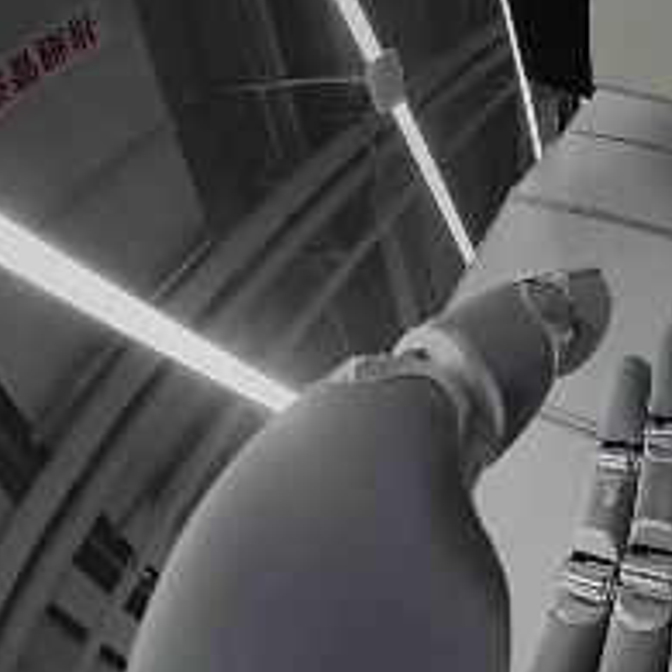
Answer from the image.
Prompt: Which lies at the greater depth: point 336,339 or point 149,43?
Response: point 336,339

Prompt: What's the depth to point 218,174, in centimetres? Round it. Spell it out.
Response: two hundred seventy-five centimetres

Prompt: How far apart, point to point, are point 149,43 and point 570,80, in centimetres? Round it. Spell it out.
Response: two hundred sixteen centimetres

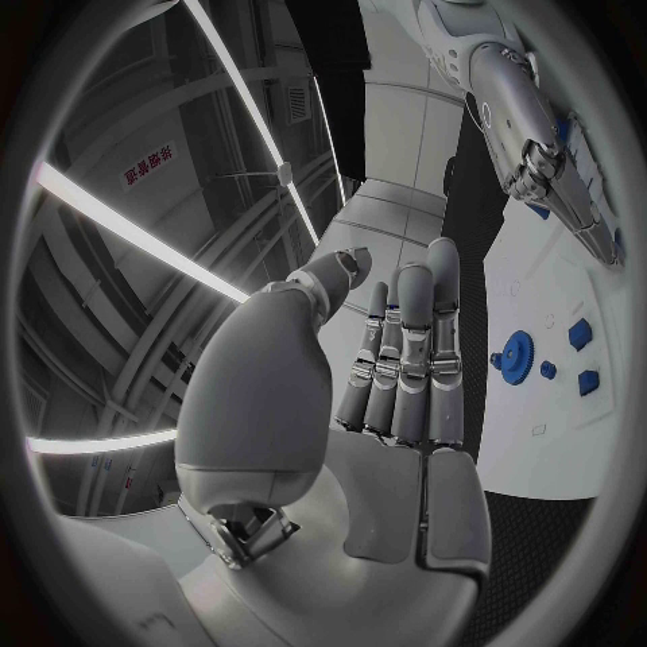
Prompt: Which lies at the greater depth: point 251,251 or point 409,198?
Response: point 251,251

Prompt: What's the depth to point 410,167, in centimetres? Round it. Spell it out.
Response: one hundred sixty-five centimetres

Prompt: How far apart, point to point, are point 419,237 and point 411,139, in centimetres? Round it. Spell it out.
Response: eighty-five centimetres

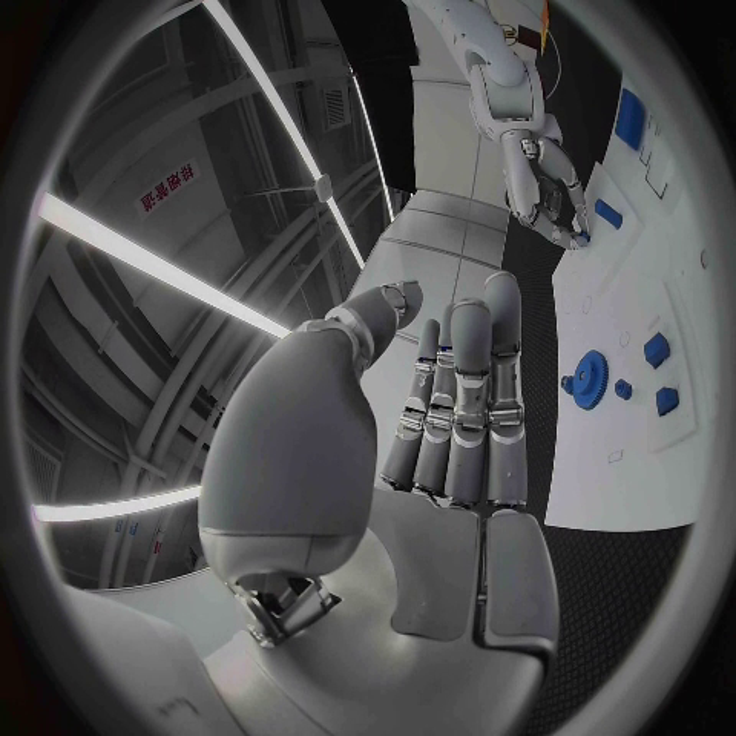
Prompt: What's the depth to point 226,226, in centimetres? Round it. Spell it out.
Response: one hundred sixty-three centimetres

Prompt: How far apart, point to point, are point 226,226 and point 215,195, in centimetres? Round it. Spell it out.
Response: twenty-nine centimetres

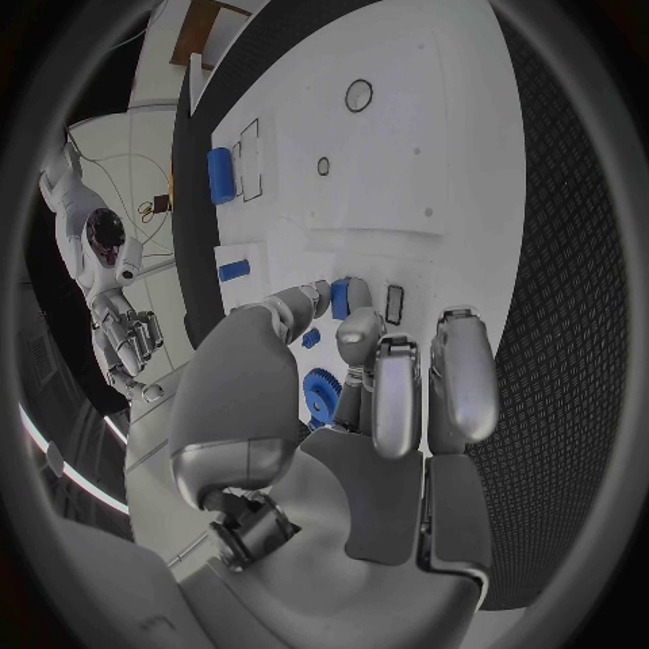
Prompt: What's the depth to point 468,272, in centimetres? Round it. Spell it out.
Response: nine centimetres

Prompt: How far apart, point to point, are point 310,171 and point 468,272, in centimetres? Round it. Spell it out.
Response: thirteen centimetres

